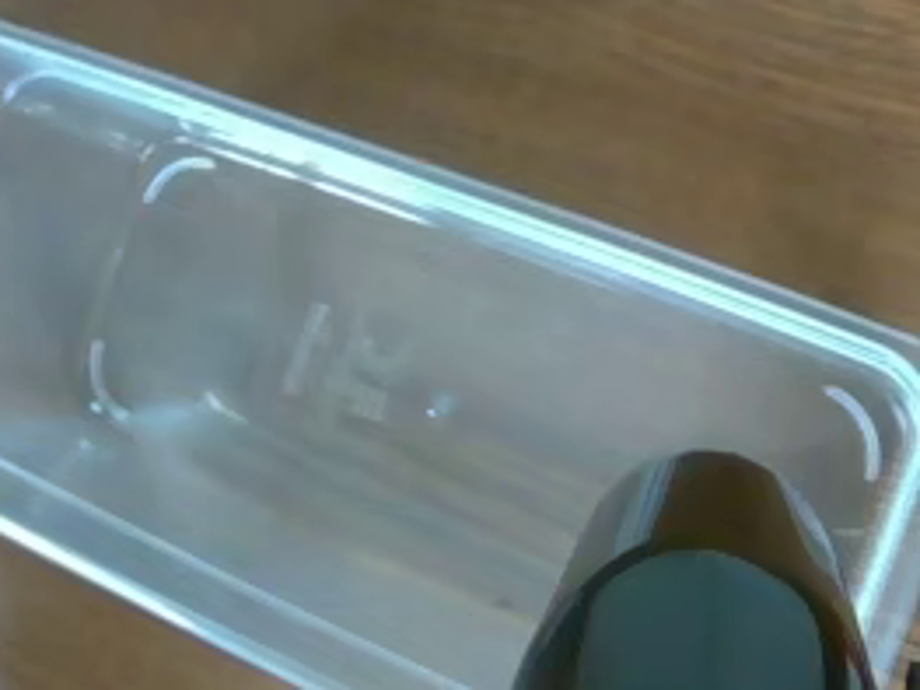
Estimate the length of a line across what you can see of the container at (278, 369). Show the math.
True span ≈ 13.5 cm
Edges: (284, 678), (459, 175)
Span in pixels = √((459 − 284)² + (678 − 175)²) = 533 px
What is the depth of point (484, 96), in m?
0.391
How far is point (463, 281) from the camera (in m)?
0.388
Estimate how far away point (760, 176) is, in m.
0.365
